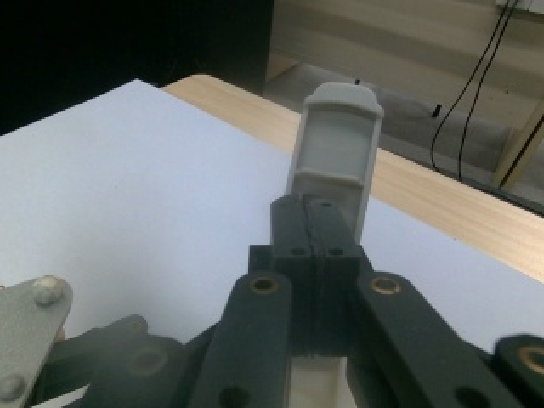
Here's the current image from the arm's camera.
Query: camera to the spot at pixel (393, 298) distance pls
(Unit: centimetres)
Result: around 6.7 centimetres
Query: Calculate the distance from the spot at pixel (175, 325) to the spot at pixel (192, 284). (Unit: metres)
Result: around 0.030 metres
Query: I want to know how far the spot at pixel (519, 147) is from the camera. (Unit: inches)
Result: around 49.9 inches
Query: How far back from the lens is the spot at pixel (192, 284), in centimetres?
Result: around 24.7 centimetres
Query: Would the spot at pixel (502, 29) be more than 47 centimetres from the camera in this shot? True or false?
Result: true
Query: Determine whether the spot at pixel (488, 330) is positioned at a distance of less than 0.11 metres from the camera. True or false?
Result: false
